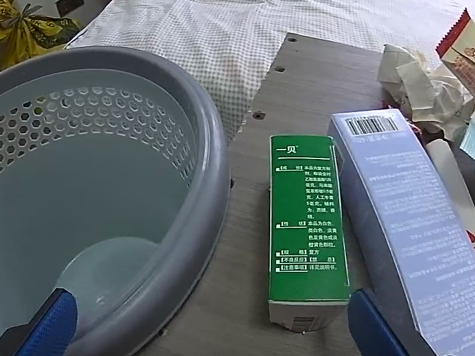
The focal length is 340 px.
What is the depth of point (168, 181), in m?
0.302
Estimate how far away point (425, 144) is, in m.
0.170
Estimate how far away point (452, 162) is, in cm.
15.3
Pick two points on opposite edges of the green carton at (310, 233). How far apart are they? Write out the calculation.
Real size ≈ 2.8 cm
Opposite edges: (269, 233), (343, 233)
Size in the image = 343 − 269 = 74 px
